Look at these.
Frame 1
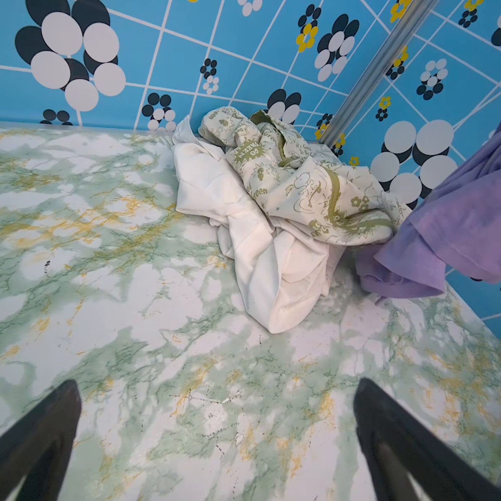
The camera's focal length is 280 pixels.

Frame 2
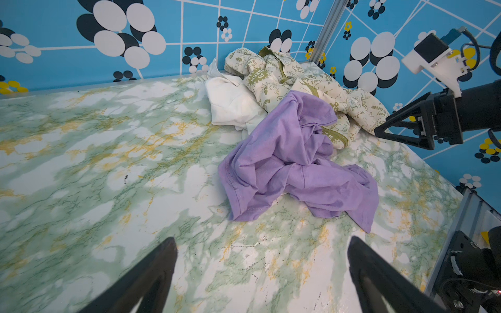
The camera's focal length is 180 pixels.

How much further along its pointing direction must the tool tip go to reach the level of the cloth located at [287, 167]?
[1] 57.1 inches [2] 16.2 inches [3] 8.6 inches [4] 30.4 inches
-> [3]
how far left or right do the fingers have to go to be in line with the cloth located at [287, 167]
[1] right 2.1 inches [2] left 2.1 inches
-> [1]
